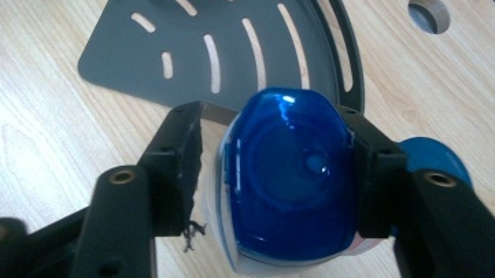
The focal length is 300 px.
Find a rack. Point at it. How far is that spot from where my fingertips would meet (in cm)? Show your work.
Where the fingertips would meet: pixel (254, 130), depth ≈ 11.2 cm
Rack: pixel (243, 52), depth ≈ 26.6 cm
Ahead = object depth - fingertip depth = 26.6 - 11.2 = 15.4 cm
Right of the fingertips ≈ 0.2 cm
Down from the fingertips ≈ -6.0 cm
Distance = √(ahead² + right² + down²) = √(15.4² + 0.2² + (-6.0)²) = 16.5 cm
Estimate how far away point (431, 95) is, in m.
0.287
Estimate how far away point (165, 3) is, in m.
0.267
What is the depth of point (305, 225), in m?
0.083
